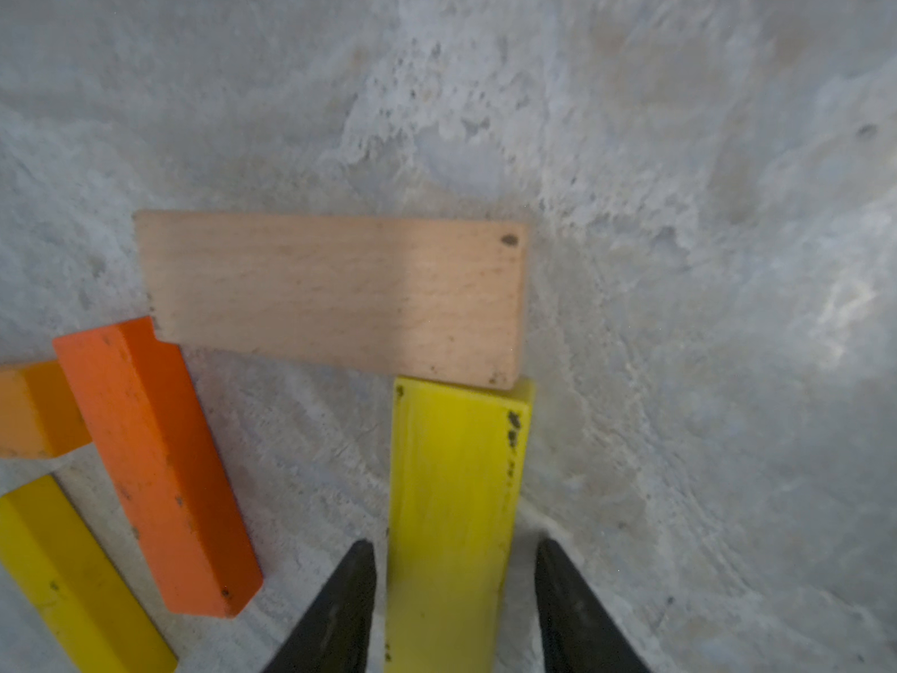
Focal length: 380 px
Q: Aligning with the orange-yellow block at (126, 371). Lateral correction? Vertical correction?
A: Left by 8.7 centimetres, up by 3.6 centimetres
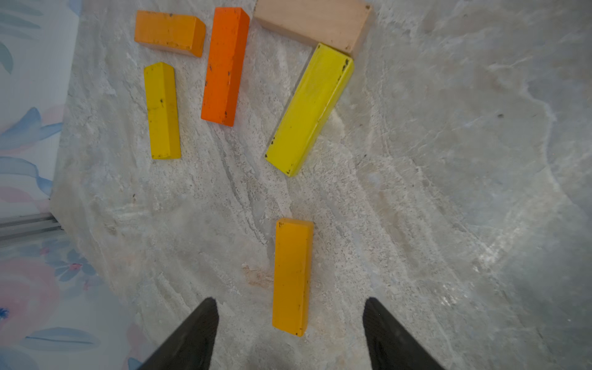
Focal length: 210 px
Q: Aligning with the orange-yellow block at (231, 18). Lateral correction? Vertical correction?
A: Left by 5.1 centimetres, up by 12.8 centimetres
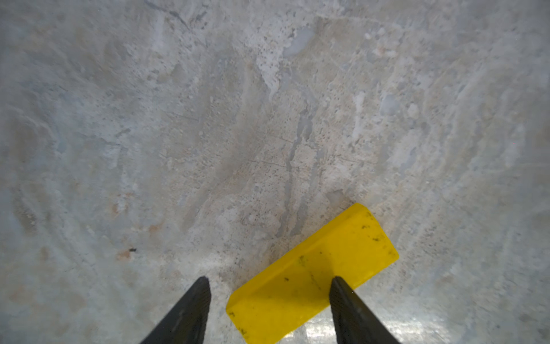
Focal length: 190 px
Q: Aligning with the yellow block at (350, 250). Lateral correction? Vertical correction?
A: Right by 3.9 centimetres, up by 1.4 centimetres
